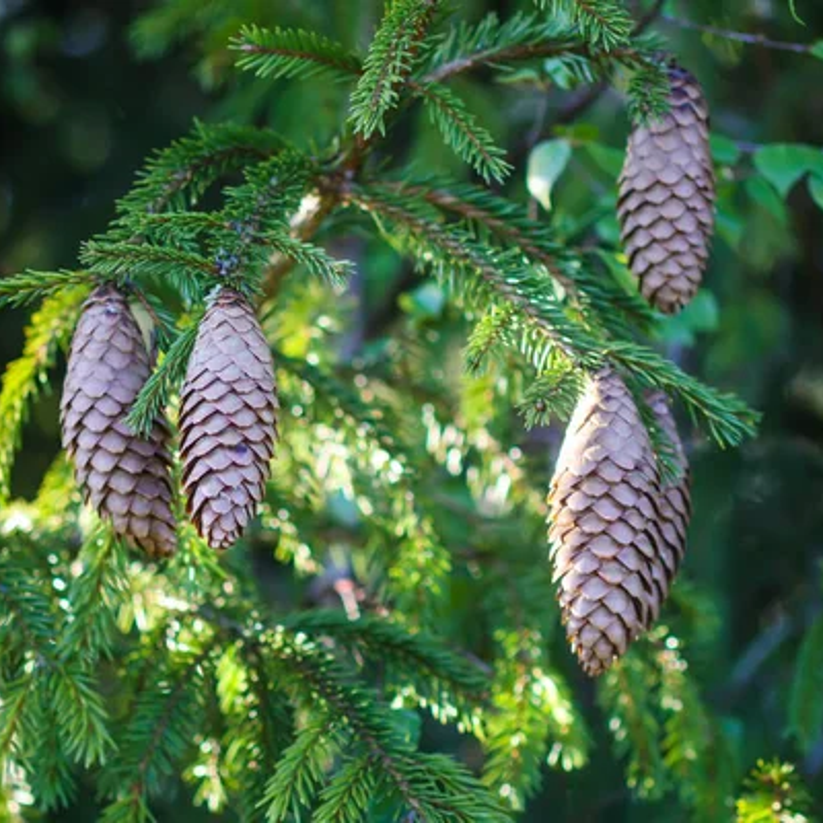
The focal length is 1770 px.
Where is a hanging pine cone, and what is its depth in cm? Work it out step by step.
Position in the image: (612, 525)
Opposite edges: (599, 673), (612, 373)
Span in pixels = √((612 − 599)² + (673 − 373)²) = 300 px
Real span ≈ 11.6 cm
Depth = focal length × real span / span in pixels = 1770 × 11.6 / 300 = 68.4 cm
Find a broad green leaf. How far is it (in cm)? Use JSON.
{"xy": [789, 163], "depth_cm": 86.9}
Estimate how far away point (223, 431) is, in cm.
67.1
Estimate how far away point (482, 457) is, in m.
0.980
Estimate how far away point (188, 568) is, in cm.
78.9
